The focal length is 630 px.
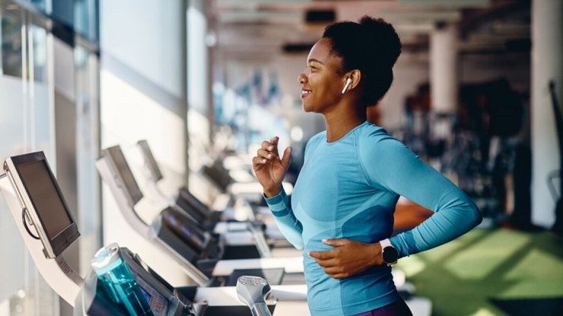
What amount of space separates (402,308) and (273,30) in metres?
17.3

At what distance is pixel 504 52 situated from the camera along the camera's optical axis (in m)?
23.6

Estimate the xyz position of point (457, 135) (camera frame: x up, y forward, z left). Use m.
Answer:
(0.41, 11.45, -3.22)

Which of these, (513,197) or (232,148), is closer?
(513,197)

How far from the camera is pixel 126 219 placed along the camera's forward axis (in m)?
2.97

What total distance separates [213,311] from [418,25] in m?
14.1

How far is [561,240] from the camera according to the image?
6984mm

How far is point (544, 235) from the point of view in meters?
7.32

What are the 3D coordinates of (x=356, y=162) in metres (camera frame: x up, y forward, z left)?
(-0.01, 1.36, -0.16)

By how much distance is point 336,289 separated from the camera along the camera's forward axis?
1375 millimetres

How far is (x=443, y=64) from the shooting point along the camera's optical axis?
658 inches

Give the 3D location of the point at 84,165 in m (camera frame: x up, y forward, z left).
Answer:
(-0.06, 4.70, 1.47)

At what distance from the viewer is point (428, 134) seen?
1555 centimetres

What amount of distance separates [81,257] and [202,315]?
237 centimetres

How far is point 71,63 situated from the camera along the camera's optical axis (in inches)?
155

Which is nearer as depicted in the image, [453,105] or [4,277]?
[4,277]

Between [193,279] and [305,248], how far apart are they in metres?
1.49

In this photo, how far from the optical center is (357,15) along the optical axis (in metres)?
13.6

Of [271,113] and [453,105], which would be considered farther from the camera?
[271,113]

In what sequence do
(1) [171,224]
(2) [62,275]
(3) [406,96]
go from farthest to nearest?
(3) [406,96]
(1) [171,224]
(2) [62,275]

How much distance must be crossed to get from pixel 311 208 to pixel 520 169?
23.7 feet

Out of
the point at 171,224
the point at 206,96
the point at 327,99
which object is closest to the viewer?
the point at 327,99

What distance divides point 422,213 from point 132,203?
6551 mm
